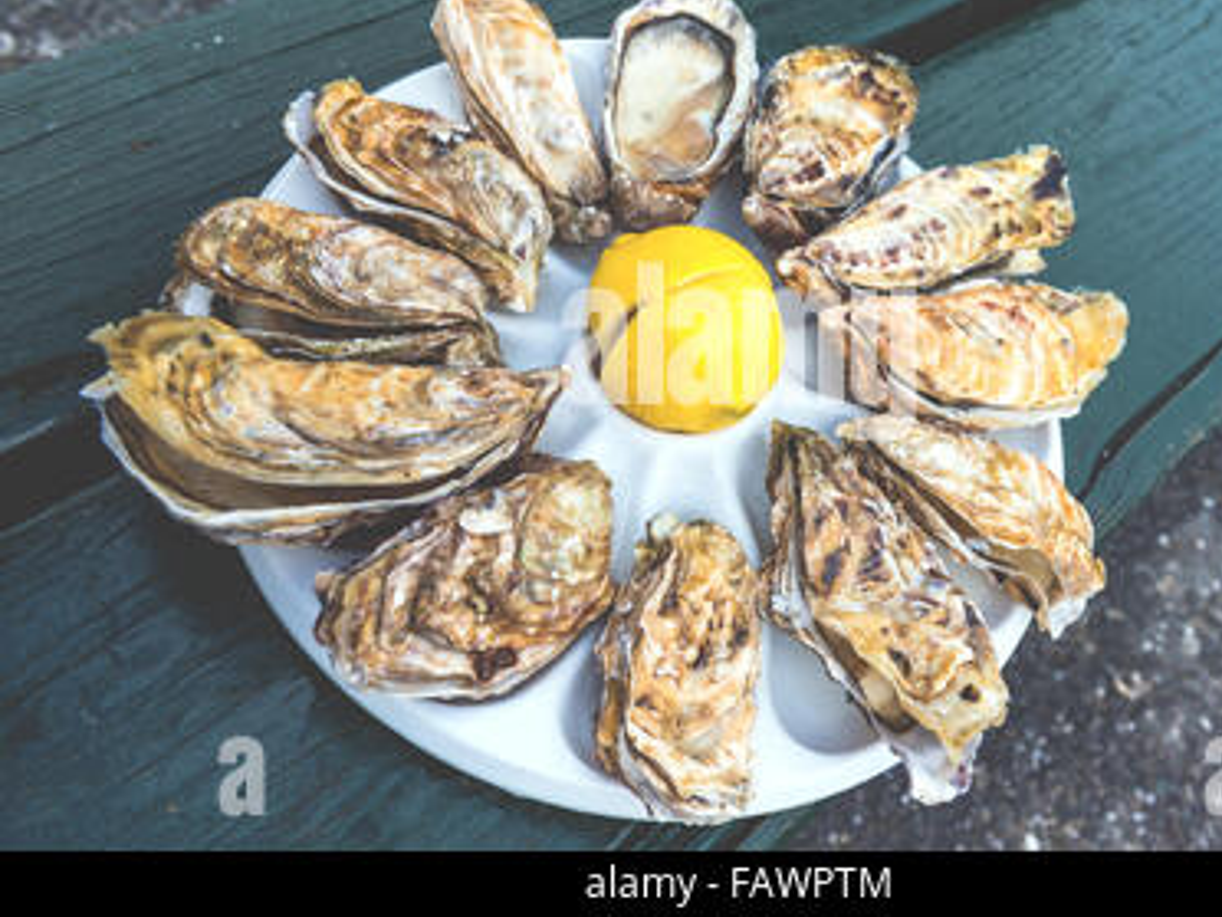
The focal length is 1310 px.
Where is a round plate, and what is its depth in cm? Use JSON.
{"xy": [642, 488], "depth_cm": 44.7}
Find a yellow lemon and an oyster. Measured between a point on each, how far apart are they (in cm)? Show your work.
Yellow lemon: pixel (684, 327), depth ~ 42.1 cm
Oyster: pixel (300, 428), depth ~ 39.7 cm
Difference in the image plane ~ 12.0 cm
Depth difference = 42.1 - 39.7 = 2.4 cm
Total distance = sqrt(difference in the image plane**2 + depth difference**2) = sqrt(12.0**2 + 2.4**2) = 12.2 cm
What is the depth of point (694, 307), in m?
0.421
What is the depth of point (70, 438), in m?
0.446
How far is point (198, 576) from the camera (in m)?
0.421
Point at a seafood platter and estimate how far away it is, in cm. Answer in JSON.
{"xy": [638, 405], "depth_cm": 44.2}
